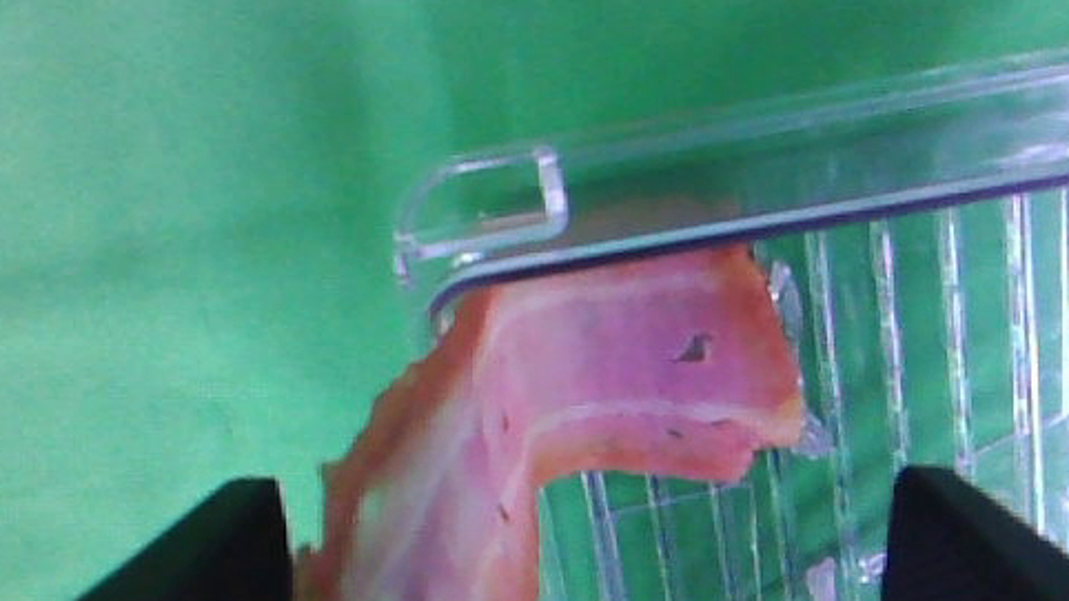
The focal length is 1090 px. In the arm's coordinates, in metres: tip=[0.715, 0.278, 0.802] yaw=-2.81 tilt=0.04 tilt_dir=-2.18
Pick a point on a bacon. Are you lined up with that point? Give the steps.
Bacon: pixel (648, 364)
Where the gripper would land: (565, 322)
Gap right in the image: about 0.014 m
Gap up in the image: about -0.008 m
Image right, in the arm's axes = (cos(yaw), sin(yaw)) = (cos(-2.81), sin(-2.81)) = (-0.946, -0.326)
Image up, in the arm's axes = (-sin(yaw), cos(yaw)) = (0.326, -0.946)
Move = gap right * image right + gap up * image up = 0.014 * (-0.946, -0.326) + (-0.008) * (0.326, -0.946) = (-0.016, 0.003) m
New position = tip + move = (0.715, 0.278) + (-0.016, 0.003) = (0.699, 0.281) m
Length of the move = sqrt((-0.016)^2 + 0.003^2) = 0.016 m
Lined up (within 0.02 m)? 0.016 < 0.02, so yes
